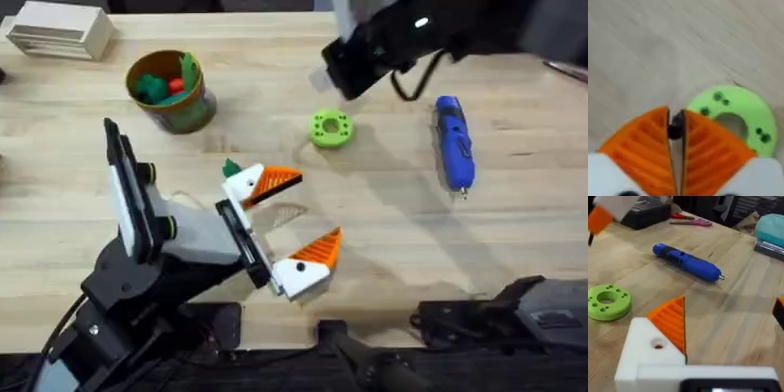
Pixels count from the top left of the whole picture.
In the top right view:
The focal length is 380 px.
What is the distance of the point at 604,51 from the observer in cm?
37.9

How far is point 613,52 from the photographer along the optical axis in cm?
37.9

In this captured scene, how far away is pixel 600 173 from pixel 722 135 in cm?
5.7

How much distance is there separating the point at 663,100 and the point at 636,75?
3.7cm

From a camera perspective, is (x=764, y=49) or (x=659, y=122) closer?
(x=659, y=122)

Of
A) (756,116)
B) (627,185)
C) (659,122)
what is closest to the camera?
(627,185)

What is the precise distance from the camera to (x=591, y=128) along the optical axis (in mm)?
377

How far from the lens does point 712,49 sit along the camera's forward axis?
0.38 metres

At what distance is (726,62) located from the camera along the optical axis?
1.240 ft

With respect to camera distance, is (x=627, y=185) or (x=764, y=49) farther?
(x=764, y=49)

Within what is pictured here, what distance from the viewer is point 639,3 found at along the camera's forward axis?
14.94 inches

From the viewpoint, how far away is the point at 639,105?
377mm

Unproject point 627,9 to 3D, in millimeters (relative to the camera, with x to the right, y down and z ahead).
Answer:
(-60, -89, 380)

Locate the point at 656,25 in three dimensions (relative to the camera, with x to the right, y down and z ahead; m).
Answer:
(-0.029, -0.073, 0.379)

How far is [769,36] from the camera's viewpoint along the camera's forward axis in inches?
14.90

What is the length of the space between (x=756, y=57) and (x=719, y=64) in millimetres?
37

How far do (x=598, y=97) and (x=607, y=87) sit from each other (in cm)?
1.3
